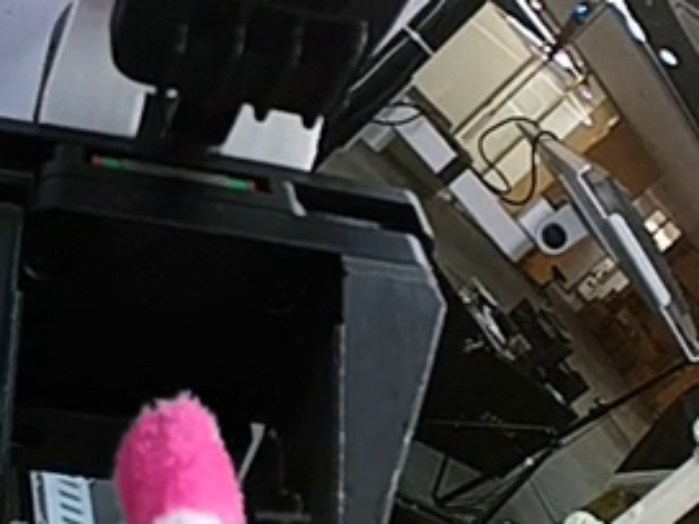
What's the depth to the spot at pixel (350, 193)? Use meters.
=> 0.169 meters
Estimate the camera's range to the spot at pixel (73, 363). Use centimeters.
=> 16.1 centimeters
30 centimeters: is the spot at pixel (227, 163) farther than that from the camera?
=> no
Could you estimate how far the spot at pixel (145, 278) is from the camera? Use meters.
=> 0.147 meters
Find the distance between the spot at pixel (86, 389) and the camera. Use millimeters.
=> 164 millimeters
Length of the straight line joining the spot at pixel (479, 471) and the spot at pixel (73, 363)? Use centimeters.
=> 393.7 centimeters
